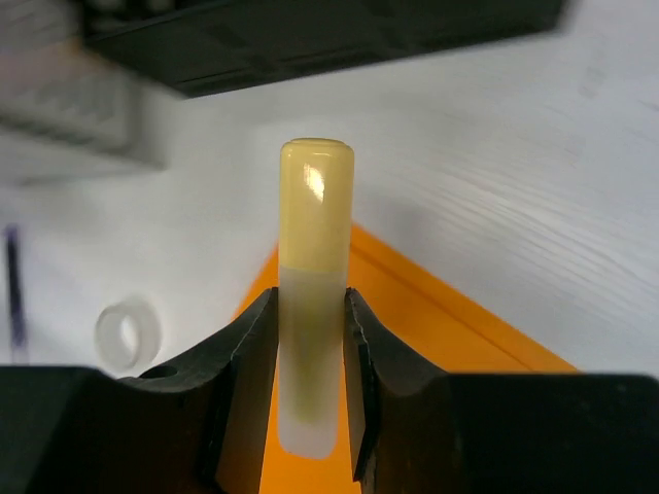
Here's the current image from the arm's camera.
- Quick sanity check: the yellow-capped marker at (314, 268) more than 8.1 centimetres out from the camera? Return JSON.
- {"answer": true}
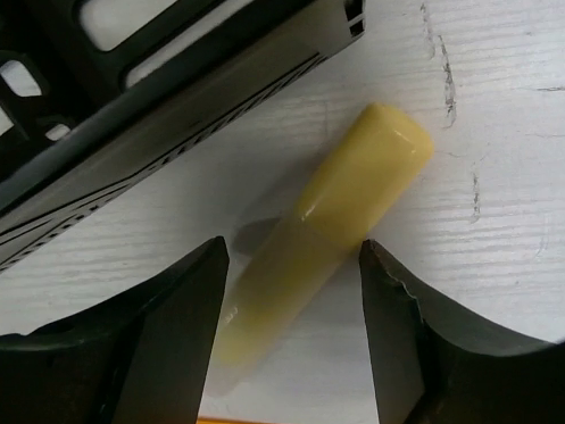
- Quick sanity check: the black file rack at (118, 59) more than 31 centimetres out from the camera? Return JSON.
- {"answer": false}
